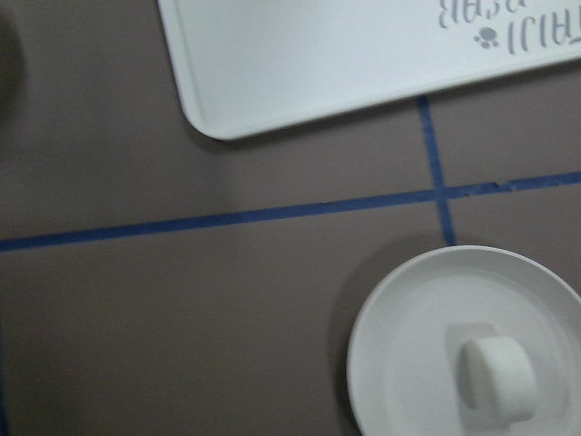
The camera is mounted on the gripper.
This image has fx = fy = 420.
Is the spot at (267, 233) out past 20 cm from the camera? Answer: yes
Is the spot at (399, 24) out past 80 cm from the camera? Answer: no
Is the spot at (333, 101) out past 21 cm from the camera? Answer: yes
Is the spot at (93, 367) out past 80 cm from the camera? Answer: no
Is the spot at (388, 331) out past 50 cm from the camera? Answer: no
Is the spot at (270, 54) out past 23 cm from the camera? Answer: yes
